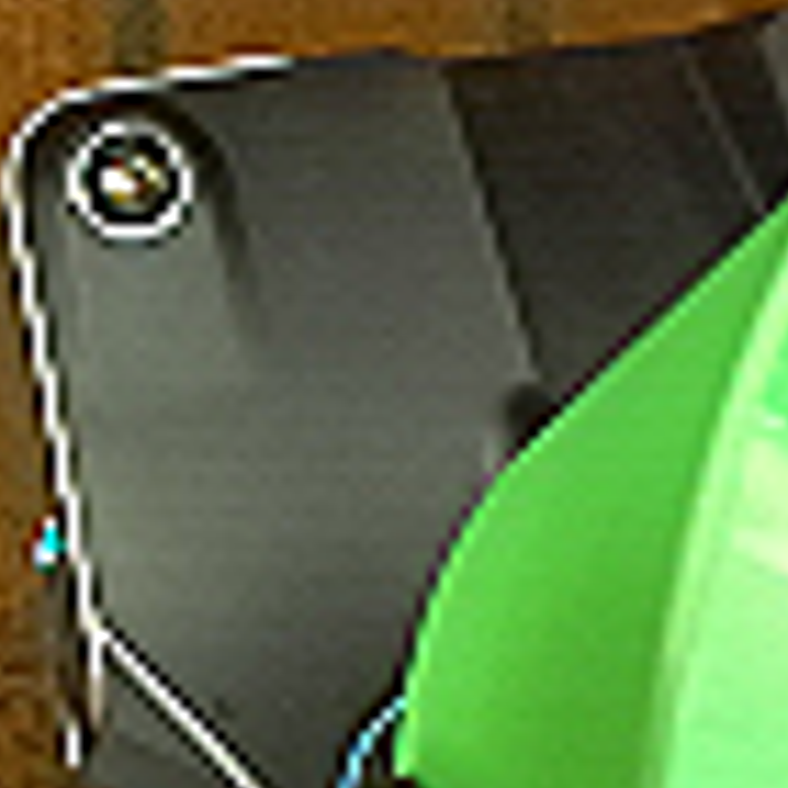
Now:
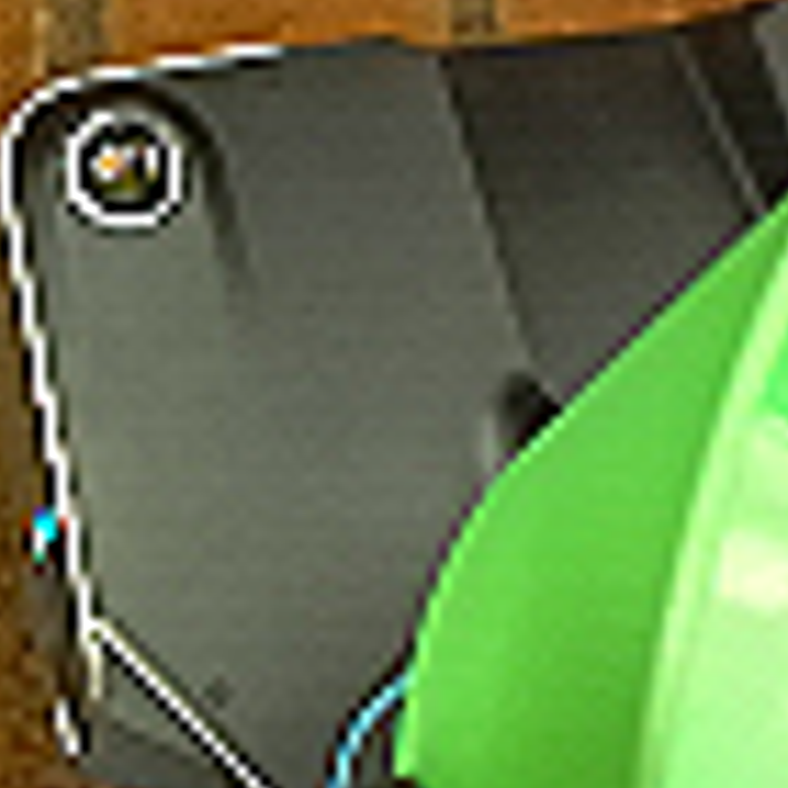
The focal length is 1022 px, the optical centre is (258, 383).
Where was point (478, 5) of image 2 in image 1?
hidden
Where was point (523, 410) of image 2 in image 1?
on the gripper
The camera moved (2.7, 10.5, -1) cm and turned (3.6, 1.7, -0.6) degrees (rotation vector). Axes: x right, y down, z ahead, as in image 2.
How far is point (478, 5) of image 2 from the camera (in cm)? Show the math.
Match in image 1: hidden, so can't triangulate
Estimated depth ~ 85.4 cm
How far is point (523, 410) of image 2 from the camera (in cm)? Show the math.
Match in image 1: it moves with the camera, so can't triangulate
Estimated depth ~ 46.8 cm
